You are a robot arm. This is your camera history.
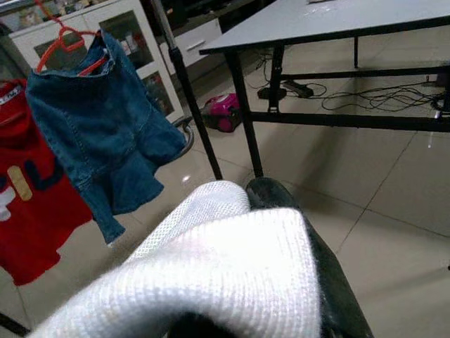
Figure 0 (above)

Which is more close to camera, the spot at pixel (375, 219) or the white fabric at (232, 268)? the white fabric at (232, 268)
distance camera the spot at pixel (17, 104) approximately 22.3in
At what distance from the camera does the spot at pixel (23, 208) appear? approximately 22.5in
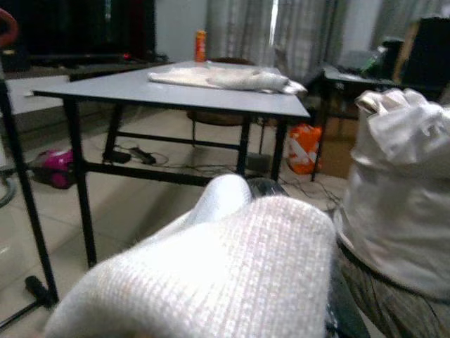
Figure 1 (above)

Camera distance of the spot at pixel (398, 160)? approximately 19.6in
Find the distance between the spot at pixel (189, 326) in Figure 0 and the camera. approximately 2.5in
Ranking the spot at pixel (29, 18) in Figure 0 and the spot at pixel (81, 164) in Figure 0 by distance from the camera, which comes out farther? the spot at pixel (29, 18) in Figure 0
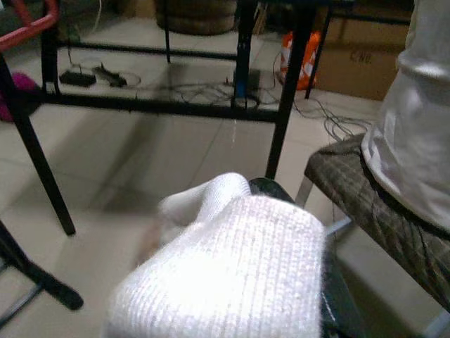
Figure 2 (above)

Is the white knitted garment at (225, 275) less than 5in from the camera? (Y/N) Y
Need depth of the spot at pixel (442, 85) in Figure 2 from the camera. approximately 16.0in
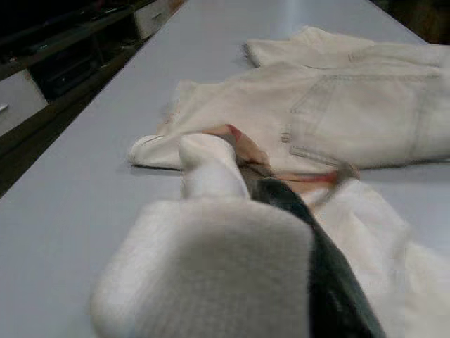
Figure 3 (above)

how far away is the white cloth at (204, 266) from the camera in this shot approximately 2.9in
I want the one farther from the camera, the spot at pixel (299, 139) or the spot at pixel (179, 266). the spot at pixel (299, 139)
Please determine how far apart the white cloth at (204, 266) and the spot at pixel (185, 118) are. approximately 14.5in
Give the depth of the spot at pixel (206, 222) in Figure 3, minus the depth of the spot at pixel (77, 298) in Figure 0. 0.8in
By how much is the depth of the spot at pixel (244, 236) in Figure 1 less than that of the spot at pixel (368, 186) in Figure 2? 18.3in
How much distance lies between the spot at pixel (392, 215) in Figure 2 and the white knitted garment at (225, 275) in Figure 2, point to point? approximately 20.2in
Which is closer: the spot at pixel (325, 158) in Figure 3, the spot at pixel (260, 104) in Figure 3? the spot at pixel (325, 158) in Figure 3
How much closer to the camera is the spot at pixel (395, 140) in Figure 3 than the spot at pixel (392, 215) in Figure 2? 6.8in
